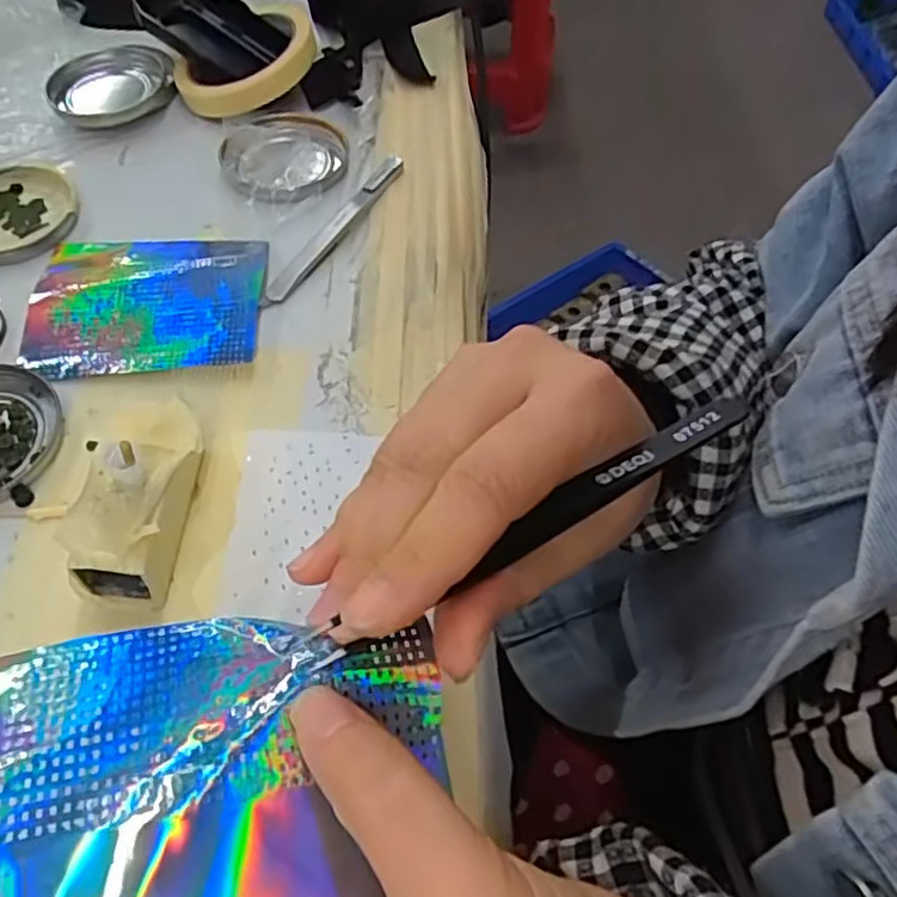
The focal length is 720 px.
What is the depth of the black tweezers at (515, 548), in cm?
18.7
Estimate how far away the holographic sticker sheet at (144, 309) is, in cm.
38.4
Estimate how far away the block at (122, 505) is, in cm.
29.4
